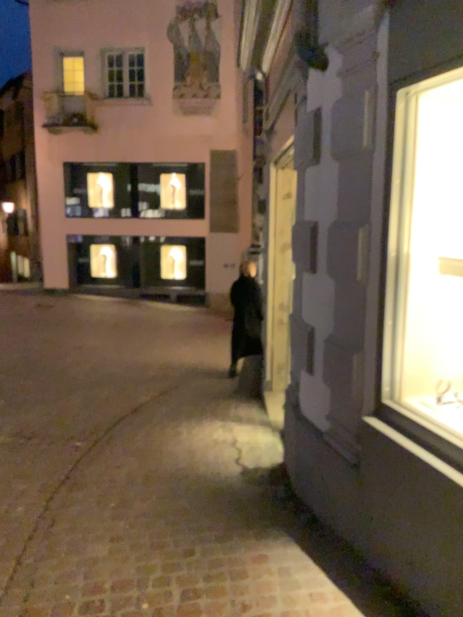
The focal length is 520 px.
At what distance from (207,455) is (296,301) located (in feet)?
4.90

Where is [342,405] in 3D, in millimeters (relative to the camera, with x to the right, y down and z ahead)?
(524, 484, 2424)

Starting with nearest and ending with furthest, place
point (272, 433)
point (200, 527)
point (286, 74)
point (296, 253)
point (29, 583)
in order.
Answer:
point (29, 583) < point (200, 527) < point (296, 253) < point (286, 74) < point (272, 433)

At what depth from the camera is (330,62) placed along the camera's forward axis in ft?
7.89

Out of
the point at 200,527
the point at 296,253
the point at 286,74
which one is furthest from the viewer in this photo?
the point at 286,74

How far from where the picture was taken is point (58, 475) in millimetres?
3307

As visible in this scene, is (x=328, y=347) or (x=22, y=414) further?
(x=22, y=414)

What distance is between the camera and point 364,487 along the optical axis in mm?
2211

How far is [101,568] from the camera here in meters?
2.25

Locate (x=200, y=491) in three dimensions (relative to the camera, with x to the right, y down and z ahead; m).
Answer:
(-0.18, 1.12, 3.04)

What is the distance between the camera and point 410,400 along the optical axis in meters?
2.25

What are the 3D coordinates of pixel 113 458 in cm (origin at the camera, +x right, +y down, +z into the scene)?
(-82, 109, 361)

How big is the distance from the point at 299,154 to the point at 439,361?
48.5 inches

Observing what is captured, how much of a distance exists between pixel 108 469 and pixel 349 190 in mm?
2353

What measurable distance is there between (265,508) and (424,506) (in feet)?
3.83

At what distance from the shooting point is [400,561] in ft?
6.49

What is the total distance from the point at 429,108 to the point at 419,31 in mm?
380

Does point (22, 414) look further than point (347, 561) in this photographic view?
Yes

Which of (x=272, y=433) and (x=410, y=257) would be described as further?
(x=272, y=433)

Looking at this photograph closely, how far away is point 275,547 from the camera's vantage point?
238 cm

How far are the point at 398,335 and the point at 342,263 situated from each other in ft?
1.37

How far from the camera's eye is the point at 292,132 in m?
3.68

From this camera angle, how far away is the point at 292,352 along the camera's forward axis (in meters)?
2.88
